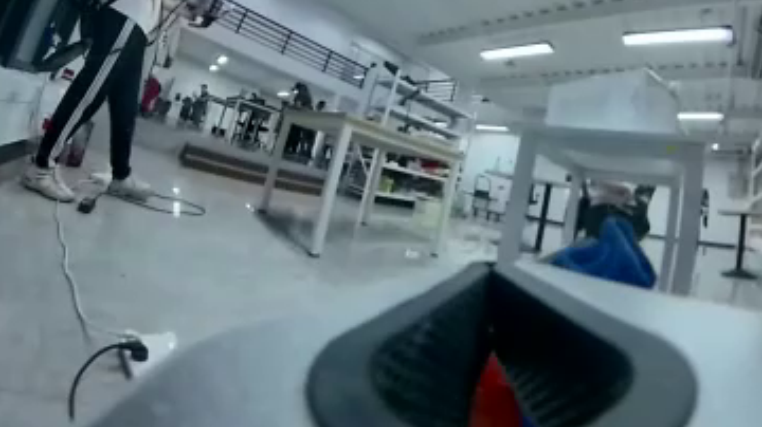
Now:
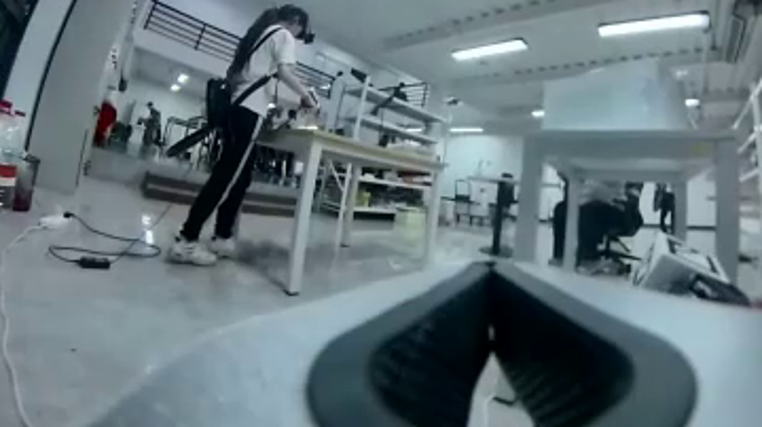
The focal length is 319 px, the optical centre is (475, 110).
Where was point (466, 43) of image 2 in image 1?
[495, 43]
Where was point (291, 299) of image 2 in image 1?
[313, 261]
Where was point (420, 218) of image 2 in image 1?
[437, 208]
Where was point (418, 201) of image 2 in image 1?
[438, 192]
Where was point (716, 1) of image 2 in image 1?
[741, 16]
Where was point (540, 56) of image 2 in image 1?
[566, 60]
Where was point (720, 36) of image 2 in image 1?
[746, 52]
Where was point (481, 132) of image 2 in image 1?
[506, 131]
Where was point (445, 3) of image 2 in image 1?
[476, 4]
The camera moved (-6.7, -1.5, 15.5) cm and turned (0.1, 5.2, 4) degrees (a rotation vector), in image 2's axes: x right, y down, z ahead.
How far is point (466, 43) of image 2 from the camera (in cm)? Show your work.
In image 1: (495, 43)
Lens distortion: small
Without the rotation = (495, 43) rotated by (-0.1, -5.2, -4) degrees = (461, 43)
Disparity in x = 461 - 466 = -5 px, too small to triangulate
Depth ≈ 437.1 cm
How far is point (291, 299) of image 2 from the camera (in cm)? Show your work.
In image 1: (313, 261)
Lens distortion: too large to triangulate
Depth ≈ 109.0 cm
